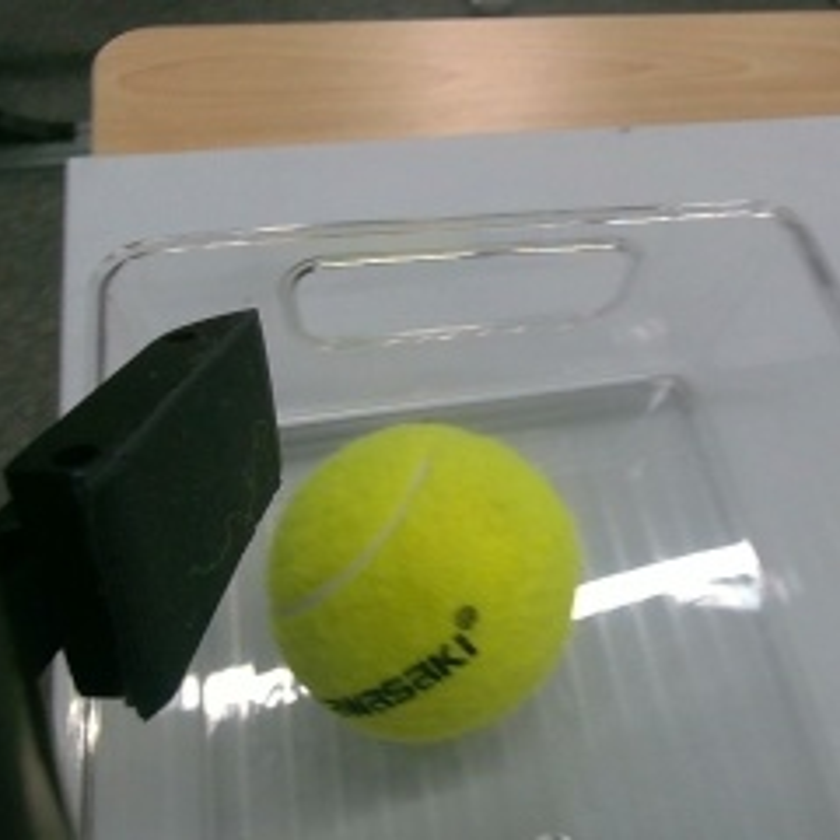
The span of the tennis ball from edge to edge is 57 millimetres.
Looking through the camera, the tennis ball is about 129 millimetres away.
